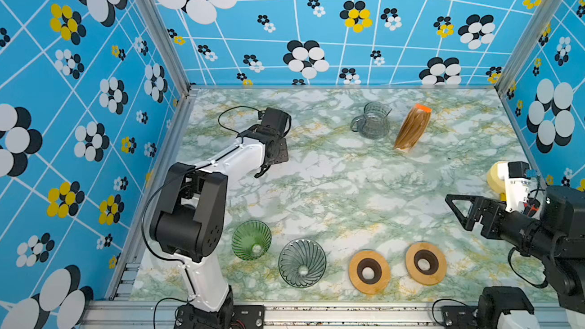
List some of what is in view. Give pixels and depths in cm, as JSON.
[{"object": "grey glass carafe", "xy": [374, 123], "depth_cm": 103.6}]
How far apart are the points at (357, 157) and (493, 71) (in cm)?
61.8
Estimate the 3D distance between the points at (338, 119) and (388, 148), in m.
0.201
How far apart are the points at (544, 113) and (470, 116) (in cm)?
21.5
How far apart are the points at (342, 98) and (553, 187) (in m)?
0.752
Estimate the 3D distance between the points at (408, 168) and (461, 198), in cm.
38.9
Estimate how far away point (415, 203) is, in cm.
94.2
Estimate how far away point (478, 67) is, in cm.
120.5
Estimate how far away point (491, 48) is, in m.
1.133
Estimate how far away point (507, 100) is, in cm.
124.6
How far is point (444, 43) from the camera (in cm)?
112.5
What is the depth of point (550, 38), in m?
1.012
